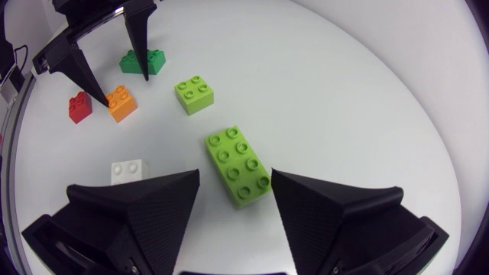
Tell me if the long light green brick seen at x=238, y=166 would slide into a 7.3 centimetres opening without touching the sides. Reply YES or NO.
=> YES
